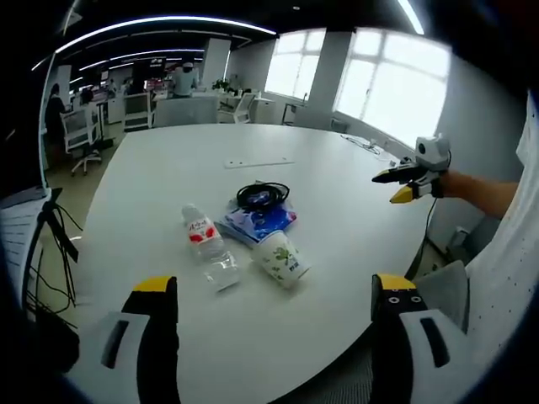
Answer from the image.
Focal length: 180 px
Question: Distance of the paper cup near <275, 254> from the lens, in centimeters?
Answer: Approximately 26.3 cm.

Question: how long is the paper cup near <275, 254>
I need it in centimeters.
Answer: Approximately 8.4 cm.

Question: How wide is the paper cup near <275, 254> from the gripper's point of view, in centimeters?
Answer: Approximately 5.6 cm.

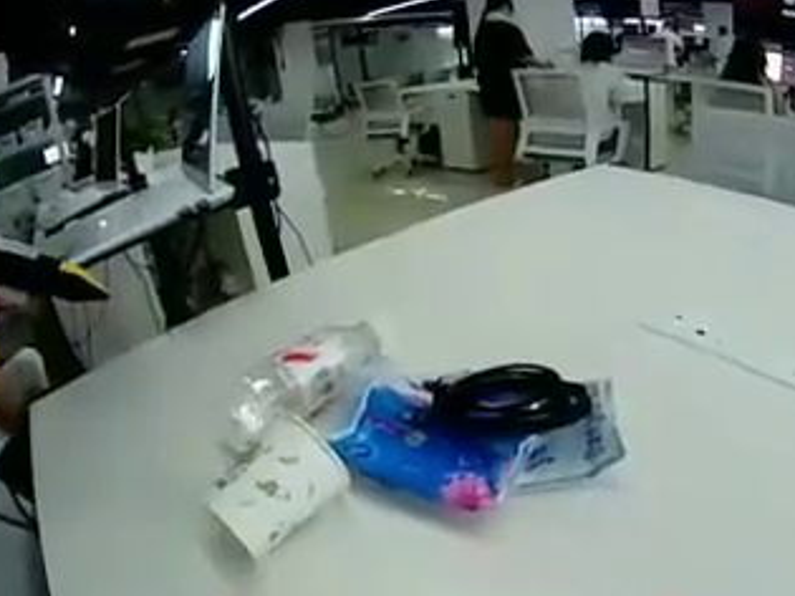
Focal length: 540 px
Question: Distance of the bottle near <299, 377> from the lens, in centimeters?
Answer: Approximately 41.9 cm.

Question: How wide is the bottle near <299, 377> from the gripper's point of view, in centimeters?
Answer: Approximately 5.8 cm.

